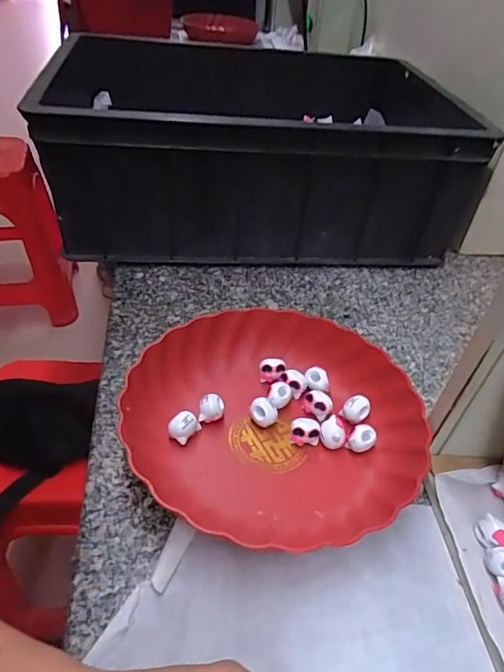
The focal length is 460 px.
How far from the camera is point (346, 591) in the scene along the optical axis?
0.979 feet

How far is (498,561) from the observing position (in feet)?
0.973

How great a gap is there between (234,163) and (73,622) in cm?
47.1

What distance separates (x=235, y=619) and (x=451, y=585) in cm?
15.7

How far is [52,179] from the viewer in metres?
0.552

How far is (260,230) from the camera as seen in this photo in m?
0.650

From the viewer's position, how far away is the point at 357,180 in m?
0.568

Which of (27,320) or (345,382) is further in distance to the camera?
(27,320)

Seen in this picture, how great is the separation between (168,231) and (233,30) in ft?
4.735

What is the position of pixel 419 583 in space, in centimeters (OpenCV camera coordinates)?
(11.9, 17.6, 30.9)

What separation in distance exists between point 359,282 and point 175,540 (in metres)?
0.417

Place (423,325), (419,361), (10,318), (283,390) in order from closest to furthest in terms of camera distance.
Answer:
(283,390)
(419,361)
(423,325)
(10,318)

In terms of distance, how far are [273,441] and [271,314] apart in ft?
0.440

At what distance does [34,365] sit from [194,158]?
0.506 meters

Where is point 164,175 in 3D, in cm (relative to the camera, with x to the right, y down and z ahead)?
(-10.0, -18.1, 55.9)

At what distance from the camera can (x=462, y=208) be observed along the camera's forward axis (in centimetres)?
64.9

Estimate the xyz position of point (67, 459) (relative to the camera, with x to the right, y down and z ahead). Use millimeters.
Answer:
(-262, 177, 647)

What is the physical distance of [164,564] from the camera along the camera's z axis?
307mm

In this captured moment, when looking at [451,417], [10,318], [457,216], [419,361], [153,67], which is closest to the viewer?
[451,417]

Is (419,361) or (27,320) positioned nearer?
(419,361)

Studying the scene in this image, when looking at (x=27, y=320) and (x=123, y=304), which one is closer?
(x=123, y=304)

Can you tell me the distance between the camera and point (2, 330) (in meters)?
1.722

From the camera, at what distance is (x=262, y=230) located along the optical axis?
651mm
